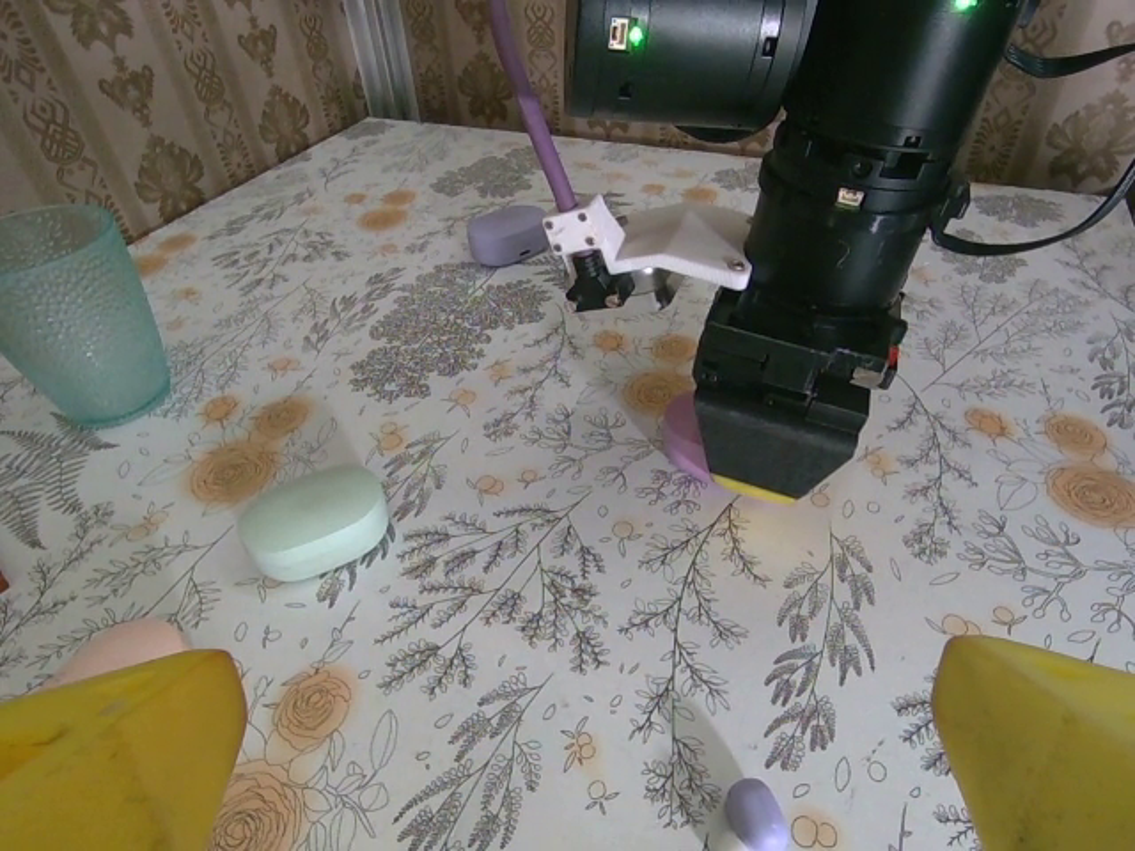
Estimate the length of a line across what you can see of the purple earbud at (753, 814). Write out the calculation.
Physical size ≈ 1.7 cm
Edge pixels: (724, 814), (782, 814)
Apparent size = 782 - 724 = 58 px
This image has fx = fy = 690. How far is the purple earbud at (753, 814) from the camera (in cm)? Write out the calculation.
Depth = focal length · physical size / apparent size = 690 · 1.7 / 58 = 20.2 cm
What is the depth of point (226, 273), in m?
0.496
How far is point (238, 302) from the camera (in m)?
0.464
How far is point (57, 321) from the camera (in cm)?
31.9
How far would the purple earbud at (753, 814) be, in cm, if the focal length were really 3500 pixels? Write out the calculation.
Depth = focal length · physical size / apparent size = 3500 · 1.7 / 58 = 102.6 cm
